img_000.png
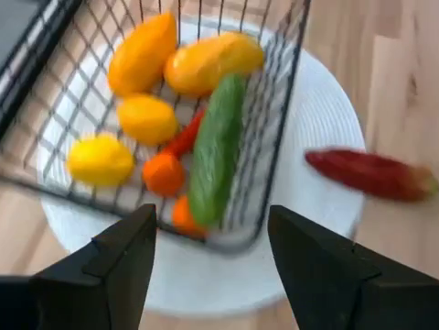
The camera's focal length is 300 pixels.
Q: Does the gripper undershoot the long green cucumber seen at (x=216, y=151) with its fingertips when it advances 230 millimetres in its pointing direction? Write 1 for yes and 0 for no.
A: 0
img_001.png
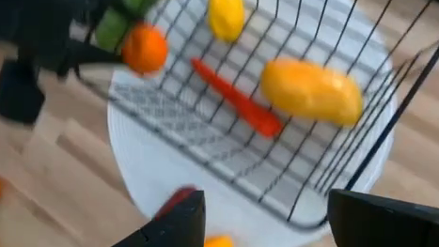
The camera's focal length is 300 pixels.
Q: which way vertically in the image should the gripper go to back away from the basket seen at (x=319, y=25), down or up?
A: down
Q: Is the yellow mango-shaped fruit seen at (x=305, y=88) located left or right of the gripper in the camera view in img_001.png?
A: right
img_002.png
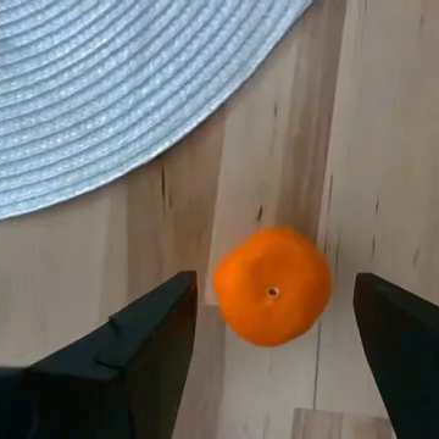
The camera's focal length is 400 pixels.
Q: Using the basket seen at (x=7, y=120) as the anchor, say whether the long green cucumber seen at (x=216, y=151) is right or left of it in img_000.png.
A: right
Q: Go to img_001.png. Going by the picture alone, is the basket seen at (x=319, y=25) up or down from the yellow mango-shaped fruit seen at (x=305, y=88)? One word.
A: up
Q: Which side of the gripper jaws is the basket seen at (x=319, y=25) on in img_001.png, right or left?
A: right
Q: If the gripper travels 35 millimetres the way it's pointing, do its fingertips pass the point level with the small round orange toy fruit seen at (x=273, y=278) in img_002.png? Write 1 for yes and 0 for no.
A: 1
